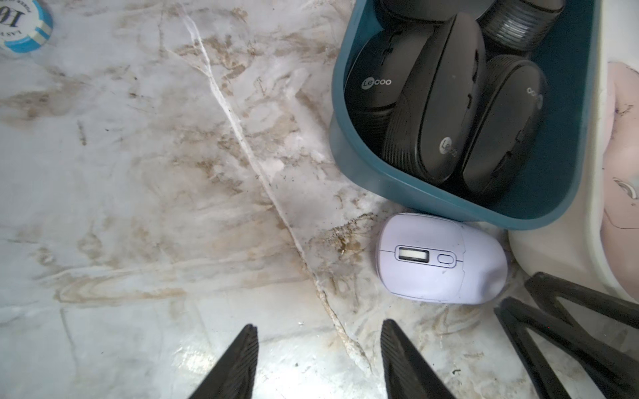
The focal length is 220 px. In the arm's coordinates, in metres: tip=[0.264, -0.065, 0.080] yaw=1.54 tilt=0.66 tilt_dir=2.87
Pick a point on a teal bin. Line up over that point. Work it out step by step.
Teal bin: at (542, 192)
Spot straight below the gripper: (297, 297)
Error right in the image ≈ 0.157 m
Error up in the image ≈ 0.069 m
Image right, in the arm's axes = (cos(yaw), sin(yaw)) = (cos(1.54), sin(1.54)) = (0.031, 1.000)
Image up, in the arm's axes = (-sin(yaw), cos(yaw)) = (-1.000, 0.031)
Move = error right × image right + error up × image up = 0.157 × (0.031, 1.000) + 0.069 × (-1.000, 0.031) = (-0.064, 0.159) m
Target = tip + move = (0.264, -0.065) + (-0.064, 0.159) = (0.200, 0.094) m
Length of the move = √((-0.064)² + 0.159²) = 0.171 m
Already lined up (within 0.02 m)? 0.171 ≥ 0.02, so no
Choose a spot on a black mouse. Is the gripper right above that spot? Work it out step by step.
Black mouse: at (433, 112)
Spot straight below the gripper: (297, 297)
Error right in the image ≈ 0.064 m
Error up in the image ≈ 0.101 m
Image right, in the arm's axes = (cos(yaw), sin(yaw)) = (cos(1.54), sin(1.54)) = (0.031, 1.000)
Image up, in the arm's axes = (-sin(yaw), cos(yaw)) = (-1.000, 0.031)
Move = error right × image right + error up × image up = 0.064 × (0.031, 1.000) + 0.101 × (-1.000, 0.031) = (-0.099, 0.067) m
Target = tip + move = (0.264, -0.065) + (-0.099, 0.067) = (0.165, 0.002) m
Length of the move = √((-0.099)² + 0.067²) = 0.120 m
Lined up (within 0.02 m)? 0.120 ≥ 0.02, so no
